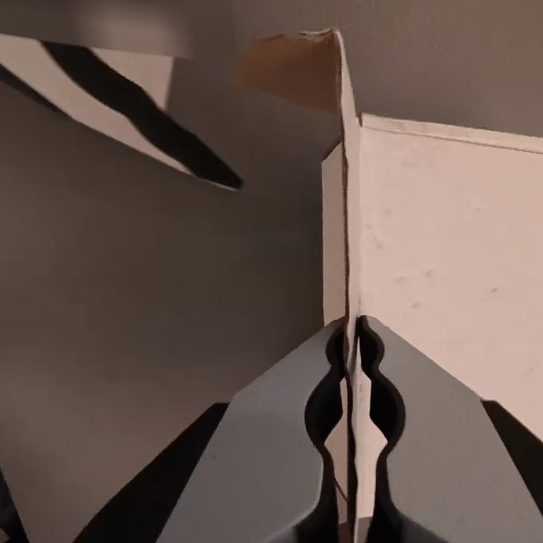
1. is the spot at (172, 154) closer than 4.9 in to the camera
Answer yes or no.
No
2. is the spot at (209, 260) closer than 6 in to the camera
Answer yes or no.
No
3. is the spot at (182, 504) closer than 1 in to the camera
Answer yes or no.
No
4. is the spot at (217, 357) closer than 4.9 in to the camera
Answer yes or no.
No
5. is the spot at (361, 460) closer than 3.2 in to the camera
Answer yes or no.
No
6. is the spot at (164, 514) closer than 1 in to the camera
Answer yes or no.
No
